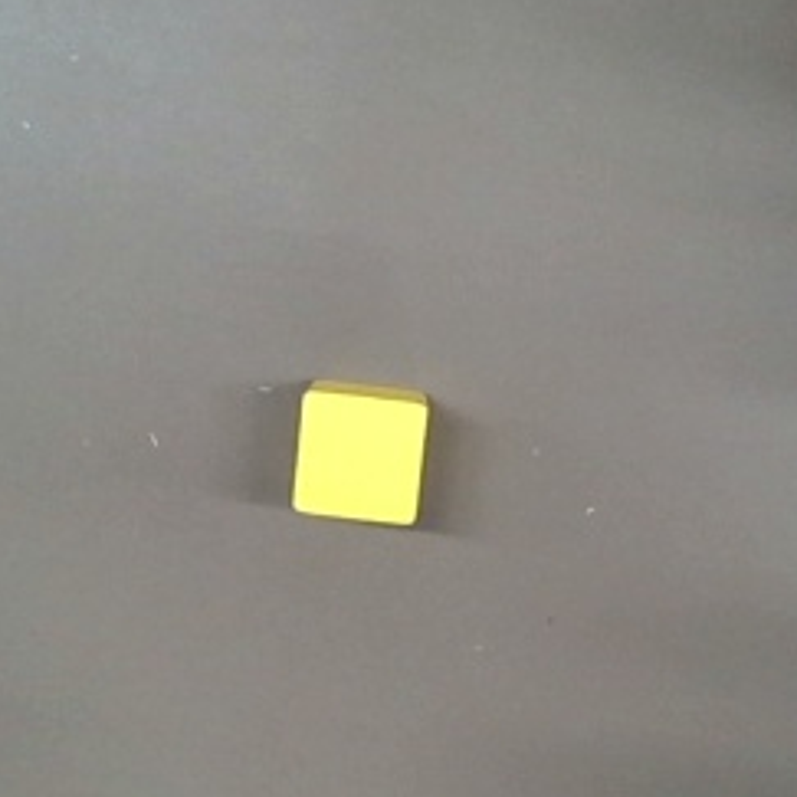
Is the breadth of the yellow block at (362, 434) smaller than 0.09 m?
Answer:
yes
